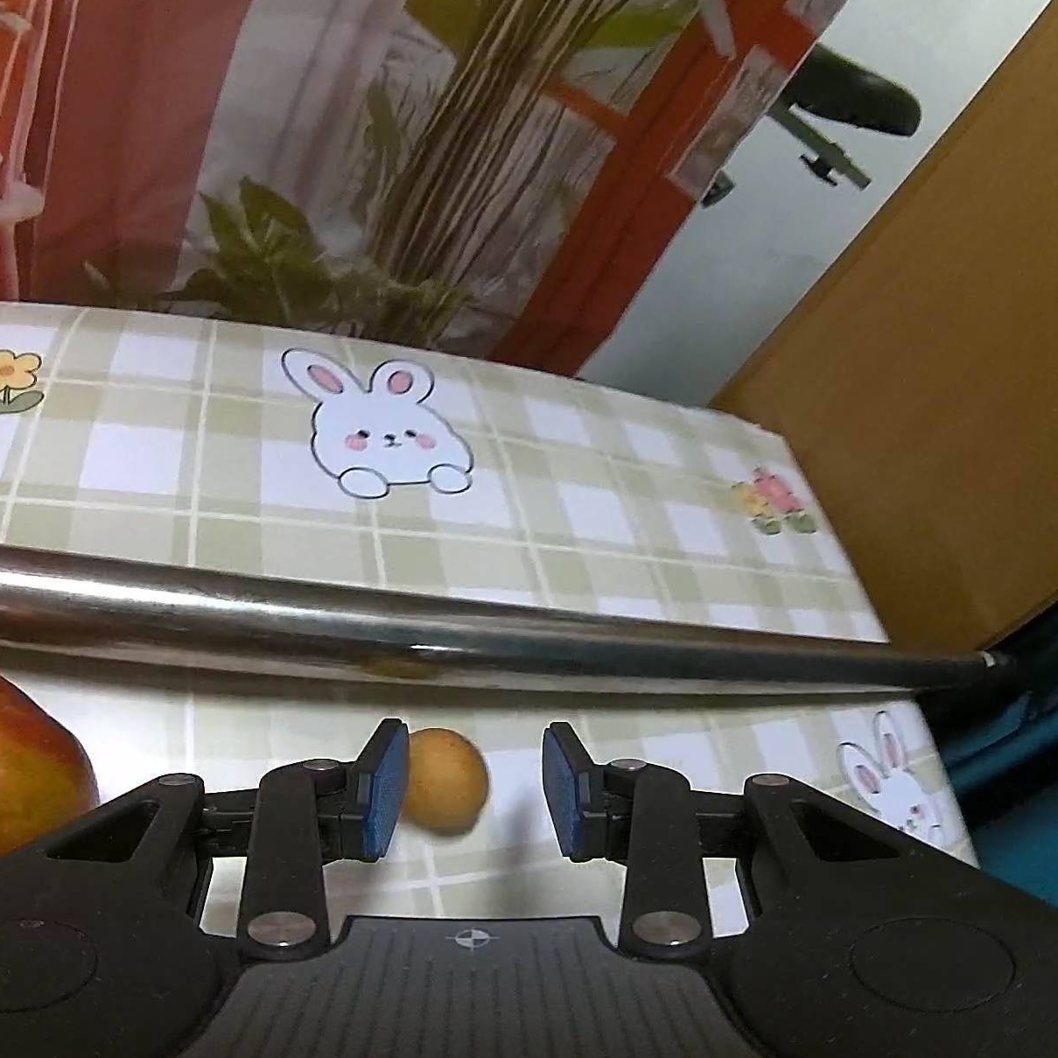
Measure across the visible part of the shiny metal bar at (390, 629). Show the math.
True size ~ 2.5 cm
Edge pixels: (385, 680), (395, 592)
Apparent size = sqrt((395 - 385)**2 + (680 - 592)**2) = 89 px
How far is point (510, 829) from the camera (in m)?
0.190
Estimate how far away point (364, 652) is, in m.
0.178
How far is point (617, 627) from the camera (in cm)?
21.7
